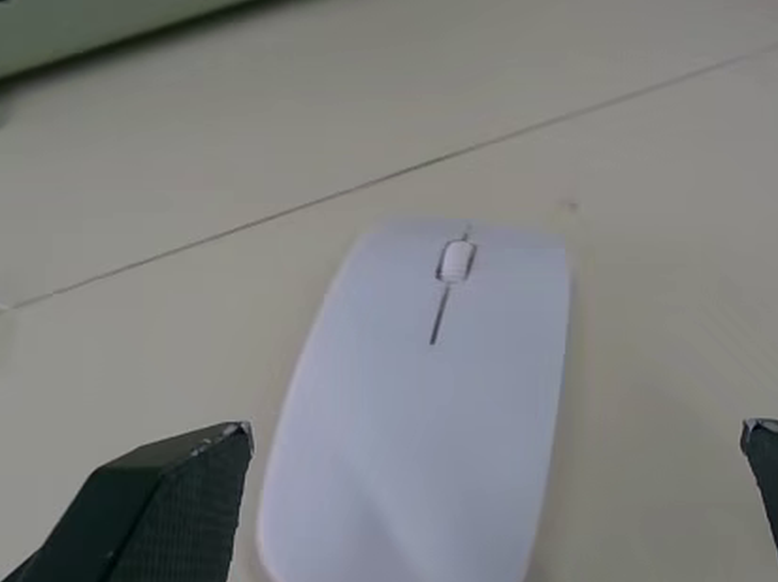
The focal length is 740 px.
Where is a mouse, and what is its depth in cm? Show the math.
Pixel: (413, 439)
Edges: (284, 402), (550, 446)
Apparent span = √((550 − 284)² + (446 − 402)²) = 270 px
Actual span ≈ 7.0 cm
Depth = focal length × actual span ÷ apparent span = 740 × 7.0 ÷ 270 = 19.2 cm
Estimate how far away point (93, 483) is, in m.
0.073
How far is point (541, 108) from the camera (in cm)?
26.4
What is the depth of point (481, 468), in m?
0.174
